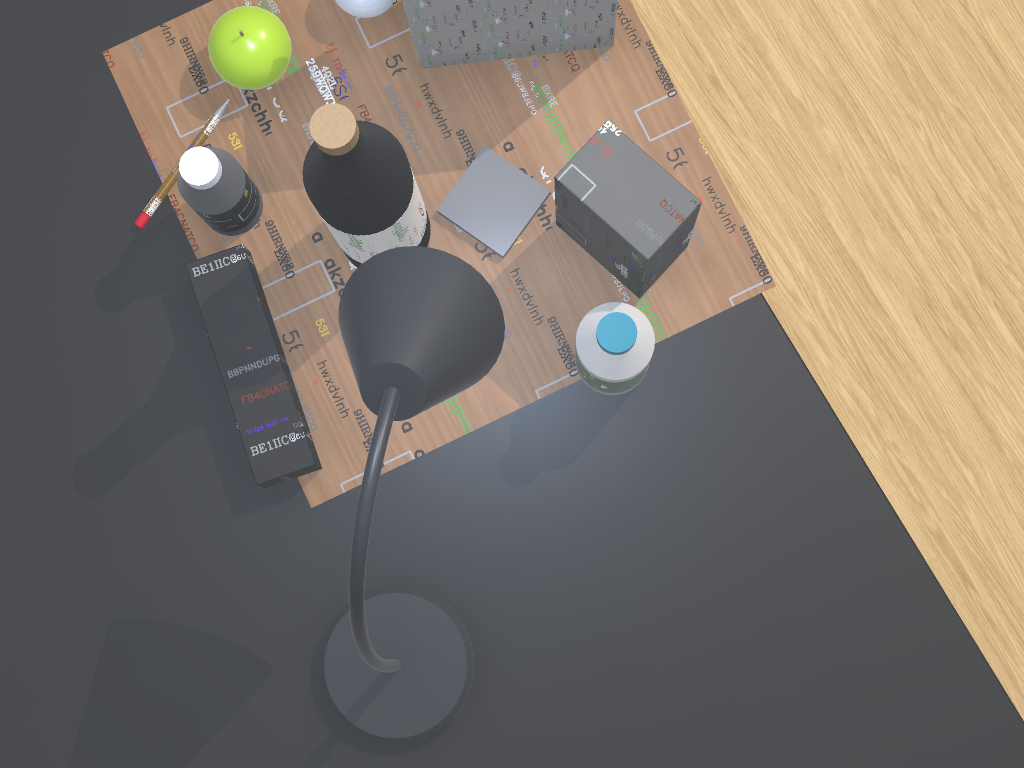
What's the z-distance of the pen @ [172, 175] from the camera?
1.37 meters

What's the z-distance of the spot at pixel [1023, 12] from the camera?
2.15 meters

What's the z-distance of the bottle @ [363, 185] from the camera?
1.14 meters

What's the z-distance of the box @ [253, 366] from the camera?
1.32 meters

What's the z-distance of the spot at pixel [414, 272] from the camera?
1.02 meters

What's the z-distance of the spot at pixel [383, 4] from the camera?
1.35 meters

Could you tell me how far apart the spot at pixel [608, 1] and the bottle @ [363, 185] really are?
0.27 meters

